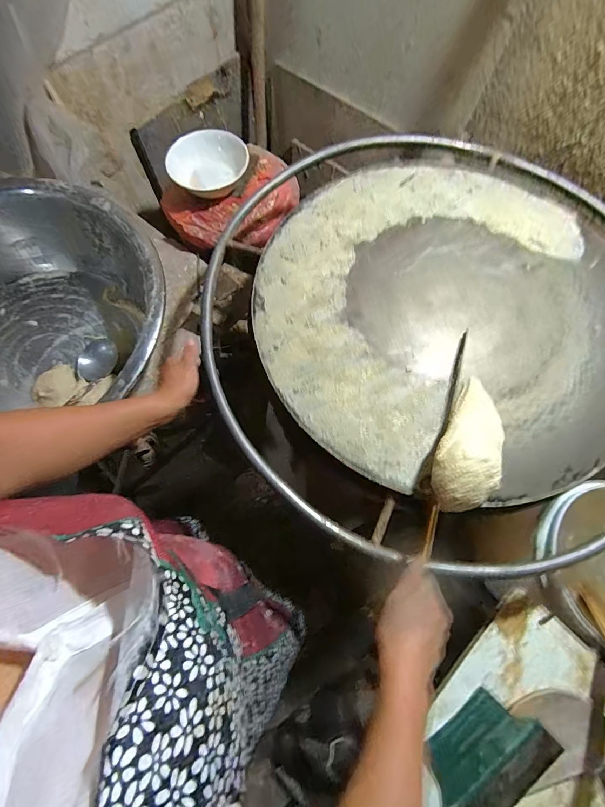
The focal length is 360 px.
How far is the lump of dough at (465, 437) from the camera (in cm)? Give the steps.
Edge pixels: (475, 377), (446, 512)
Real size ≈ 18.4 cm
Size in the image = √((475 − 446)² + (512 − 377)²) = 138 px
Distance = focal length × real size ÷ size in the image = 360 × 18.4 ÷ 138 = 48.0 cm
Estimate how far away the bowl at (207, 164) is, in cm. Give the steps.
Edge pixels: (164, 164), (249, 164)
Real size ≈ 19.7 cm
Size in the image = 249 − 164 = 85 px
Distance = focal length × real size ÷ size in the image = 360 × 19.7 ÷ 85 = 83.4 cm
